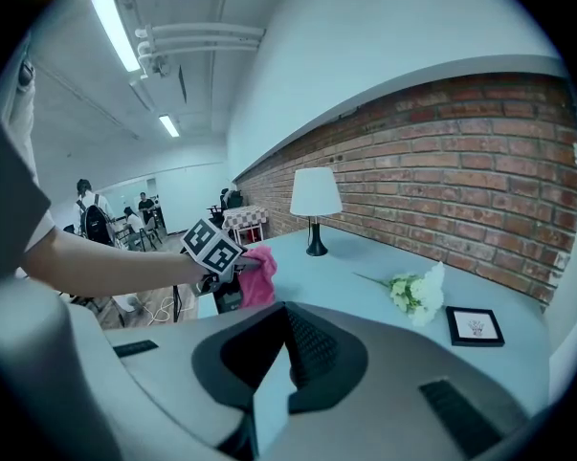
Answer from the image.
Input: What's farther from the viewpoint: the spot at pixel x=321, y=244 or the spot at pixel x=190, y=142?
Output: The spot at pixel x=190, y=142.
Input: What depth does the camera see the spot at pixel x=355, y=233 at in centimeters?
Output: 78.3cm.
Input: farther from camera: the spot at pixel x=246, y=165 or the spot at pixel x=210, y=248?
Output: The spot at pixel x=246, y=165.
Input: What's the distance to the spot at pixel x=344, y=200 from the camera position in centimeters?
Output: 79.9cm.
